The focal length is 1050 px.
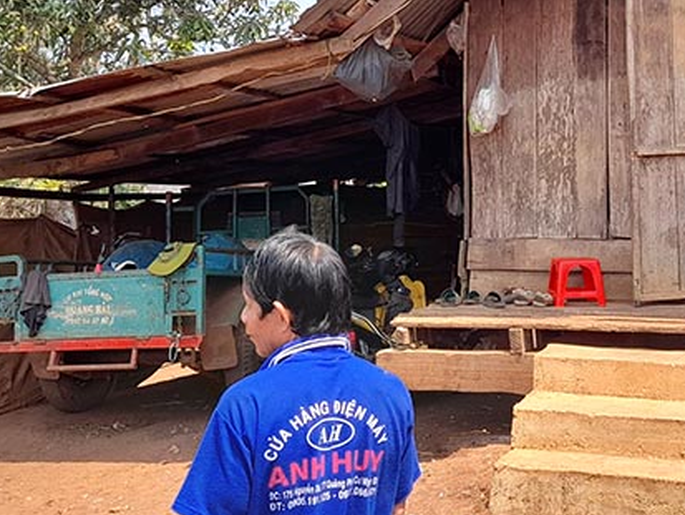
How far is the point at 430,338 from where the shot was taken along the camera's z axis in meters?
7.69

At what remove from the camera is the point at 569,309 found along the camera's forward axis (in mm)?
7387

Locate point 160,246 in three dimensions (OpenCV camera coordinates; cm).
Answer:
(-178, -14, 1096)

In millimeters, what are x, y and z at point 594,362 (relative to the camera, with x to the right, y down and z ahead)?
(1465, 614, 6093)

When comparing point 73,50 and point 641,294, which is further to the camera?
point 73,50

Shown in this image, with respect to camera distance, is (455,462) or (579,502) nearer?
(579,502)

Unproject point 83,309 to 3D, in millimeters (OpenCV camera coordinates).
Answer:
(-2269, 427, 10008)

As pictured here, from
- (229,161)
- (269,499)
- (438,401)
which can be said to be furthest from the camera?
(229,161)

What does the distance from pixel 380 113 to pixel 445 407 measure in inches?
108

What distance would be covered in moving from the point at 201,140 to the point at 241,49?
9.93 ft

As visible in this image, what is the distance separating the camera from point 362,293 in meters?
11.2

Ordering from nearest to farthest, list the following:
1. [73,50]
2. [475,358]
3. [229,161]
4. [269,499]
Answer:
[269,499] → [475,358] → [229,161] → [73,50]

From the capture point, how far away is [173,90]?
8705mm

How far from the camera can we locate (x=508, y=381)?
7.13 m

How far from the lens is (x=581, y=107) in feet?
26.2

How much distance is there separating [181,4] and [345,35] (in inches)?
430

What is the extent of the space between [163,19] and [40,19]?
77.4 inches

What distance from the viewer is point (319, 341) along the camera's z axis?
2578 millimetres

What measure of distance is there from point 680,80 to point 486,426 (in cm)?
322

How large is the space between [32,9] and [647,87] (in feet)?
41.0

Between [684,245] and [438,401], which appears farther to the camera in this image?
[438,401]

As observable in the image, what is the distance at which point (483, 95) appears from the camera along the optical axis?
824 cm

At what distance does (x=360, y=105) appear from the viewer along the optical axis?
33.4ft
